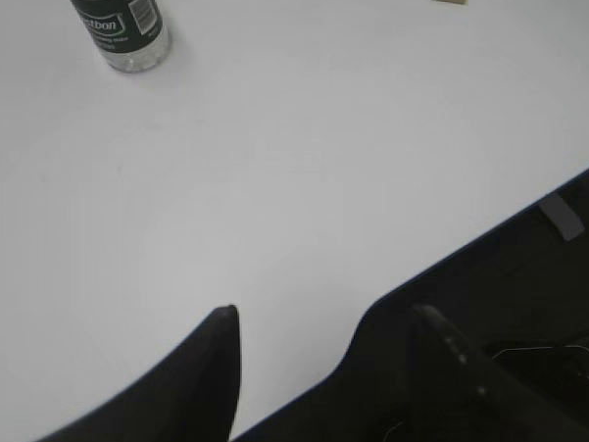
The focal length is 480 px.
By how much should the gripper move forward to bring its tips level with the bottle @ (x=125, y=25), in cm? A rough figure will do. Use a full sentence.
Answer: The bottle @ (x=125, y=25) lies ahead of the gripper tips, along the gripper axis, by 29 cm.
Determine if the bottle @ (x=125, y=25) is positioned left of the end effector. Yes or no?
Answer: Yes.
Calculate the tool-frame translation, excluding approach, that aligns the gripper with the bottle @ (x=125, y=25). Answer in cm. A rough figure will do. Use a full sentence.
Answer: To line the gripper up with the bottle @ (x=125, y=25) in its own frame, it should move 14 cm to the left and 8 cm up.
